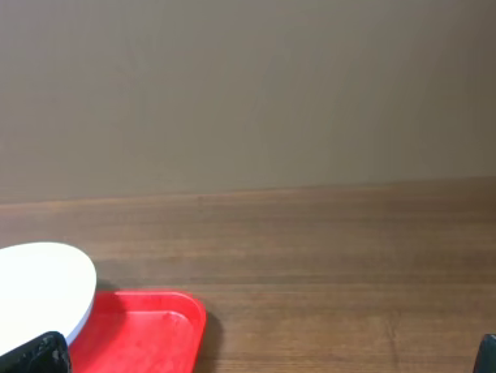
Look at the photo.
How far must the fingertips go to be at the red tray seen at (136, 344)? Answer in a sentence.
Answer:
The fingertips are 29.8 centimetres from the red tray.
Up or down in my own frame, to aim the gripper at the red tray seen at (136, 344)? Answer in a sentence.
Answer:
Move the gripper down.
